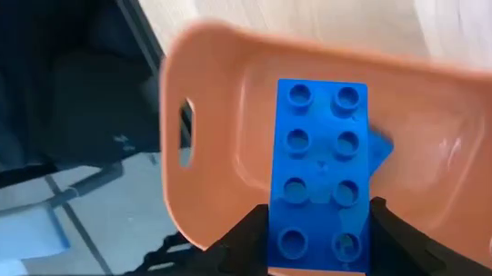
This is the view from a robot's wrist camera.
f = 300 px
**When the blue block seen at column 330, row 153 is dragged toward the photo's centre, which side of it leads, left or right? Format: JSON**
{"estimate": "left"}

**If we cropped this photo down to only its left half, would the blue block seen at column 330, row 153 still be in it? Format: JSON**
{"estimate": "no"}

